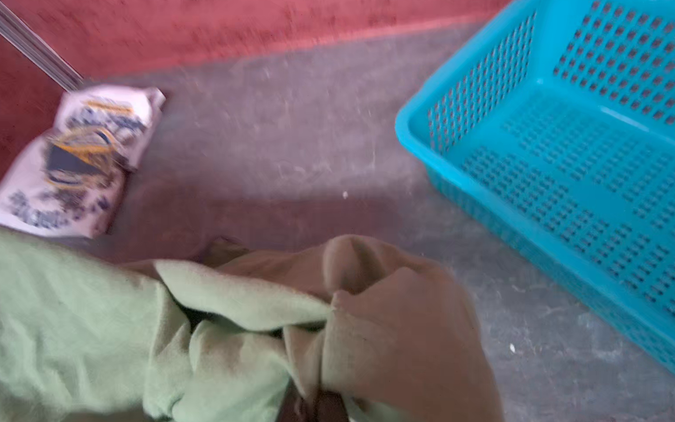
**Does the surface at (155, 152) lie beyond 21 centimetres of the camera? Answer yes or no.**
yes

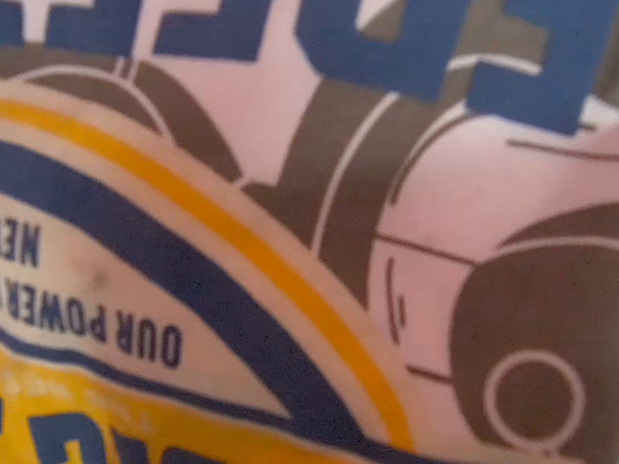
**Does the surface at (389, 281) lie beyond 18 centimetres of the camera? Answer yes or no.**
no

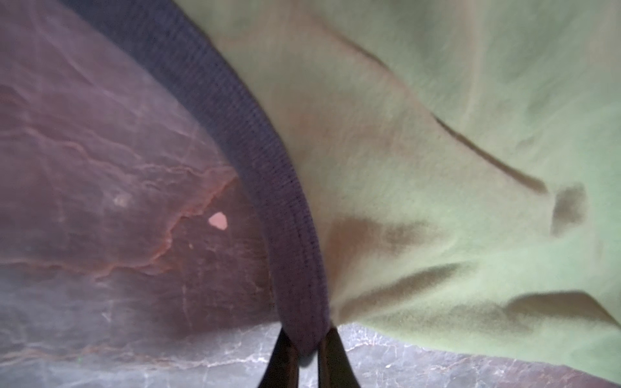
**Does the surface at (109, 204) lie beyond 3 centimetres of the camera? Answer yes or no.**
yes

